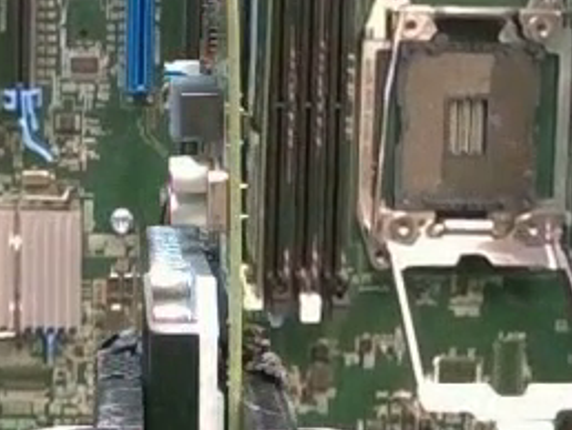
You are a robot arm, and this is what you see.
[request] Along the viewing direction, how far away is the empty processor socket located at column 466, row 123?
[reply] Looks like 32.0cm.
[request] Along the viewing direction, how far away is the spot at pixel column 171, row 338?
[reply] Looks like 12.5cm.
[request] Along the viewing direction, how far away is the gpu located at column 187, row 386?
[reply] Looks like 12.6cm.
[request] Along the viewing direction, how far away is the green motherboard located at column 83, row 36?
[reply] Looks like 29.1cm.
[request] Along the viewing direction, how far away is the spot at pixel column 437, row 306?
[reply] Looks like 33.3cm.
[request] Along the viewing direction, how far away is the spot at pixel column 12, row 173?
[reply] Looks like 29.5cm.
